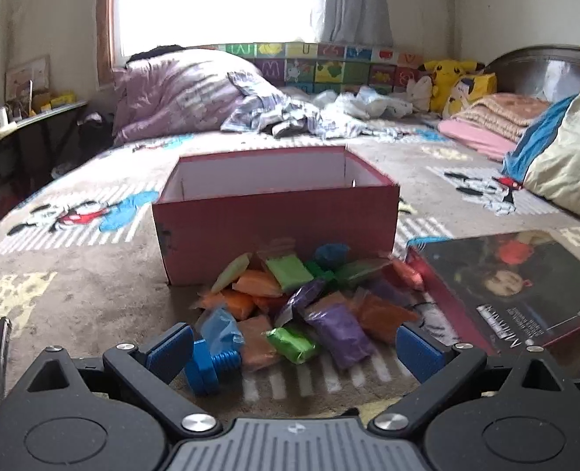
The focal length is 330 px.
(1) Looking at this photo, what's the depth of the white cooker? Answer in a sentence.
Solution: I'd need a view that shows the white cooker, and this one doesn't.
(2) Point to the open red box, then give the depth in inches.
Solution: (276, 223), 13.6 inches
